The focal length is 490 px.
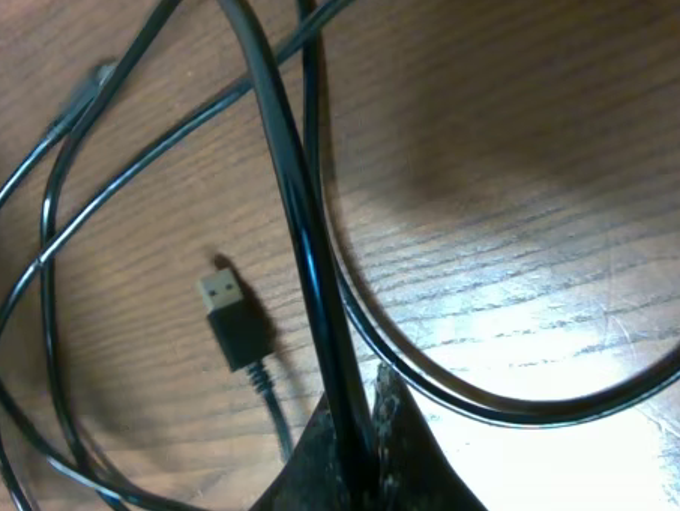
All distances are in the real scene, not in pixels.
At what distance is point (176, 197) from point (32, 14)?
8.3 cm

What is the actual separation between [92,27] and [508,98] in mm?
138

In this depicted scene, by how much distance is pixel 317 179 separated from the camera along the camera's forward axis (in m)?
0.149

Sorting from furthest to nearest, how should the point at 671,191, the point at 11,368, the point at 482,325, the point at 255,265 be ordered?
the point at 11,368 > the point at 255,265 > the point at 482,325 > the point at 671,191

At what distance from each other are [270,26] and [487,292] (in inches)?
4.02

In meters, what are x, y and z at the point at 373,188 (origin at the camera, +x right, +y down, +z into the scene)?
(0.010, -0.020, 0.147)

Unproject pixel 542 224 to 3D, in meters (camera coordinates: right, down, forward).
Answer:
(0.056, -0.009, 0.133)

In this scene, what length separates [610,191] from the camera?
0.126 meters

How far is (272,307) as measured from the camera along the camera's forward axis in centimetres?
16.6

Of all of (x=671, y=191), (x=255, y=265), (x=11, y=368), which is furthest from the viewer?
(x=11, y=368)

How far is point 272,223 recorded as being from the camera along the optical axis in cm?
16.0

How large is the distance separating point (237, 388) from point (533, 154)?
4.98 inches

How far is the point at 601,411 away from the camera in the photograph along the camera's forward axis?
0.454 feet

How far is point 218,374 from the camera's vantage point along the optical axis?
7.07 inches

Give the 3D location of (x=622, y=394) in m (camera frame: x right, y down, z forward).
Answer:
(0.080, 0.040, 0.136)

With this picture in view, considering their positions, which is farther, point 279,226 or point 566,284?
point 279,226

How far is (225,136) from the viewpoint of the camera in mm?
158

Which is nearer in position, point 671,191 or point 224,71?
point 671,191

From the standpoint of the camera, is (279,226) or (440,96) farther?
(279,226)

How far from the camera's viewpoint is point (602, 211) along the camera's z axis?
128mm

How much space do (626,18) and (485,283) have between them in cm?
7.7

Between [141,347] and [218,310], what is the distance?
0.042m

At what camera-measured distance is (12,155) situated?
18.8 cm
